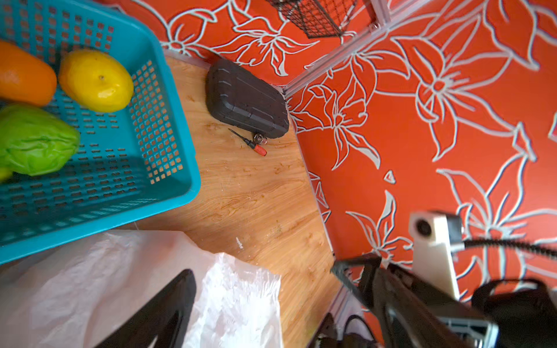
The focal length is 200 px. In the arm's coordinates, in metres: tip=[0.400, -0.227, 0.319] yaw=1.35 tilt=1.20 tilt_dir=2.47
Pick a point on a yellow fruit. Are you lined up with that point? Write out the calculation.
Yellow fruit: at (93, 79)
Where the gripper would land, going straight down: (147, 285)
Error right in the picture ≈ -0.118 m
Error up in the picture ≈ 0.217 m
Picture right, in the arm's axes = (cos(yaw), sin(yaw)) = (cos(1.35), sin(1.35)) = (0.219, 0.976)
Picture up, in the arm's axes = (-sin(yaw), cos(yaw)) = (-0.976, 0.219)
Move = error right × picture right + error up × picture up = -0.118 × (0.219, 0.976) + 0.217 × (-0.976, 0.219) = (-0.238, -0.068) m
Goal = tip + move = (0.400, -0.227) + (-0.238, -0.068) = (0.162, -0.295) m
Distance to move = √((-0.238)² + (-0.068)²) = 0.248 m
Lined up (within 0.02 m)? 0.248 ≥ 0.02, so no
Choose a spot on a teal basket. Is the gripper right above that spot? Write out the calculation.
Teal basket: at (130, 175)
Where the gripper would land, going straight down: (147, 285)
Error right in the picture ≈ -0.034 m
Error up in the picture ≈ 0.144 m
Picture right, in the arm's axes = (cos(yaw), sin(yaw)) = (cos(1.35), sin(1.35)) = (0.219, 0.976)
Picture up, in the arm's axes = (-sin(yaw), cos(yaw)) = (-0.976, 0.219)
Move = error right × picture right + error up × picture up = -0.034 × (0.219, 0.976) + 0.144 × (-0.976, 0.219) = (-0.148, -0.002) m
Goal = tip + move = (0.400, -0.227) + (-0.148, -0.002) = (0.252, -0.229) m
Distance to move = √((-0.148)² + (-0.002)²) = 0.148 m
Lined up (within 0.02 m)? 0.148 ≥ 0.02, so no
